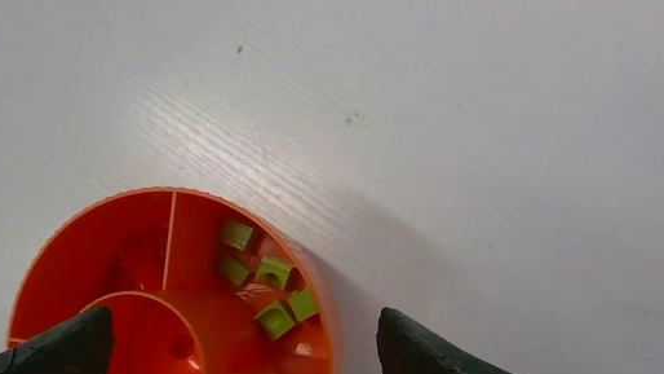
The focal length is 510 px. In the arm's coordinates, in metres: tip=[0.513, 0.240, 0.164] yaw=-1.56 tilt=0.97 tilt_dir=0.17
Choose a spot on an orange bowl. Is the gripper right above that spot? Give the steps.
Orange bowl: pixel (176, 192)
Going straight down, the gripper lands at: (301, 309)
Offset right in the picture ≈ -0.043 m
Offset up in the picture ≈ 0.049 m
Picture right, in the arm's axes = (cos(yaw), sin(yaw)) = (cos(-1.56), sin(-1.56)) = (0.011, -1.000)
Picture up, in the arm's axes = (-sin(yaw), cos(yaw)) = (1.000, 0.011)
Move = offset right × picture right + offset up × picture up = -0.043 × (0.011, -1.000) + 0.049 × (1.000, 0.011) = (0.049, 0.044) m
Target = tip + move = (0.513, 0.240) + (0.049, 0.044) = (0.562, 0.284) m
Distance to move = √(0.049² + 0.044²) = 0.066 m
Lined up (within 0.02 m)? 0.066 ≥ 0.02, so no
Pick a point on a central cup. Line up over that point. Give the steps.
Central cup: pixel (146, 363)
Going straight down, the gripper lands at: (301, 309)
Offset right in the picture ≈ -0.069 m
Offset up in the picture ≈ -0.025 m
Picture right, in the arm's axes = (cos(yaw), sin(yaw)) = (cos(-1.56), sin(-1.56)) = (0.011, -1.000)
Picture up, in the arm's axes = (-sin(yaw), cos(yaw)) = (1.000, 0.011)
Move = offset right × picture right + offset up × picture up = -0.069 × (0.011, -1.000) + (-0.025) × (1.000, 0.011) = (-0.026, 0.069) m
Target = tip + move = (0.513, 0.240) + (-0.026, 0.069) = (0.487, 0.309) m
Distance to move = √((-0.026)² + 0.069²) = 0.074 m
Lined up before the move (within 0.02 m)? 0.074 ≥ 0.02, so no
